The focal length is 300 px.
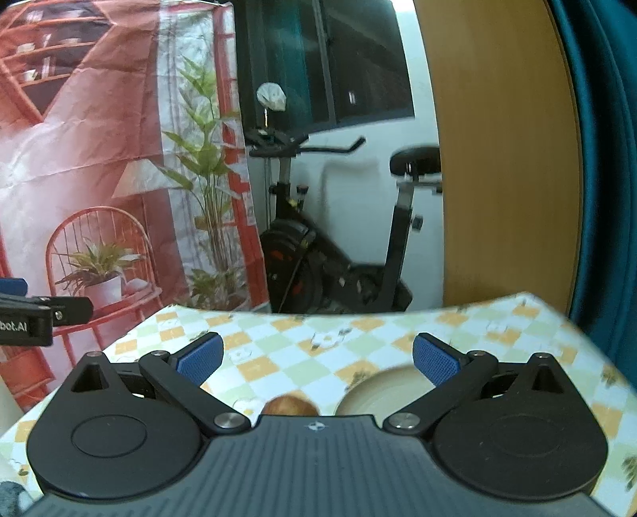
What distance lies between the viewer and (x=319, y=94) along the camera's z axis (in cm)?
149.6

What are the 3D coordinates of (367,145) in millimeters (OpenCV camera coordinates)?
(233, -538, 1278)

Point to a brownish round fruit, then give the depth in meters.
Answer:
(290,407), 0.273 meters

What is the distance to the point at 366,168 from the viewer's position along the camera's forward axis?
1314 millimetres

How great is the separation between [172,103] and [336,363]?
1.06 meters

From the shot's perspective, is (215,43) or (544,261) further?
(215,43)

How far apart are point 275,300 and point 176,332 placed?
92.4 cm

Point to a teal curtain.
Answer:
[597, 158]

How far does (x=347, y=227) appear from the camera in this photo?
4.848ft

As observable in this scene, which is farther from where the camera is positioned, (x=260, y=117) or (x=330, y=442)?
(x=260, y=117)

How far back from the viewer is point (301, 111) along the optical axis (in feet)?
5.28

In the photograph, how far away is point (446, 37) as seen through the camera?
0.45 metres

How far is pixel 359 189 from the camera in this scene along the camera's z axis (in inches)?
53.98

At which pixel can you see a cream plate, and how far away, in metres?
(378, 392), 0.339 metres

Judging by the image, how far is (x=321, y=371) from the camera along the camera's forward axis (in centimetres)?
41.5

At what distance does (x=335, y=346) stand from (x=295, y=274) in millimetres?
889

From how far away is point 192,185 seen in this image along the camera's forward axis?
41.00 inches

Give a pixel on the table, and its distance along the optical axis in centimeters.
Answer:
(278, 330), 54.9 centimeters

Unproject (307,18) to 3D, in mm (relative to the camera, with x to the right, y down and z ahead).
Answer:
(-51, -1512, 1382)

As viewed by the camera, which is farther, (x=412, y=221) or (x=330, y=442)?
(x=412, y=221)

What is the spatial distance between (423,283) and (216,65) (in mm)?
1339
